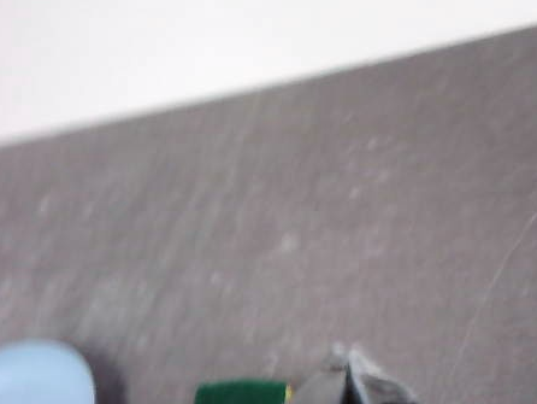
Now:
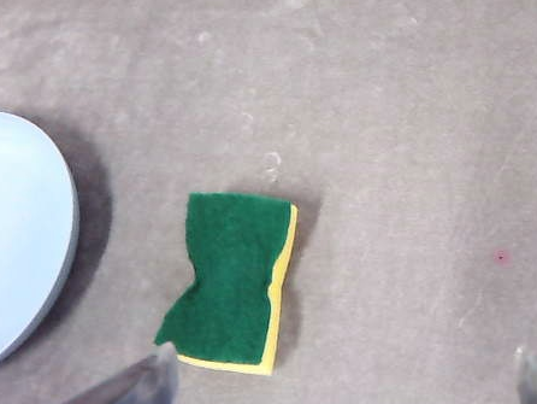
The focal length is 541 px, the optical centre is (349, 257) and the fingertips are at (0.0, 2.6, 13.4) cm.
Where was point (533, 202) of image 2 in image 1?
[495, 368]
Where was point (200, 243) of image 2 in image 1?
out of view
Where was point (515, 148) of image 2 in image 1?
[472, 330]
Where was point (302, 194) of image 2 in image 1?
[296, 383]
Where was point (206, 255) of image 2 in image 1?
out of view
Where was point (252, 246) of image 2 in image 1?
out of view
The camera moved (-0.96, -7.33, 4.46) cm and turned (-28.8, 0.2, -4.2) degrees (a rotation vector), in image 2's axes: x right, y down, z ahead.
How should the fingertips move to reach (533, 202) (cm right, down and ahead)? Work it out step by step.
Match in image 1: (495, 368)
Lens distortion: small
Corrected for the turn = (495, 368) rotated by (28.8, -0.2, 4.2) degrees = (498, 101)
Shift in y = 101 - 202 = -101 px
Pixels from centre = 101 - 257 = -156 px
Depth = (focal length · move down - pixels from centre · move ahead) / shift = (541 · (-7.33) - (-156) · 4.46) / (-101) = (-3965.53 - (-695.76)) / (-101) = -3269.77 / (-101) = 32.4 cm
Right of the camera = (x - centre x) · depth / focal length = (533 - 349) · 32.4 / 541 = 11.0 cm
Down from the camera = (y - centre y) · depth / focal length = (202 - 257) · 32.4 / 541 = -3.3 cm
From the fingertips = (right, down, depth) - fingertips = (11.0, -3.3, 32.4) - (0.0, 2.6, 13.4) = (11.0, -5.9, 19.0) cm
Would closing now pinch that exact spot? no
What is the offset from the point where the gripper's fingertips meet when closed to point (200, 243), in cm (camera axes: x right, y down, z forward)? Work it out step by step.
Match in image 1: out of view, so can't triangulate
Estimated depth ≈ 32.0 cm
Right of the camera = (x - centre x) · depth / focal length = (200 - 349) · 32.0 / 541 = -8.8 cm
Down from the camera = (y - centre y) · depth / focal length = (243 - 257) · 32.0 / 541 = -0.8 cm
From the fingertips = (right, down, depth) - fingertips = (-8.8, -0.8, 32.0) - (0.0, 2.6, 13.4) = (-8.8, -3.4, 18.6) cm
Would closing now pinch that exact spot? no
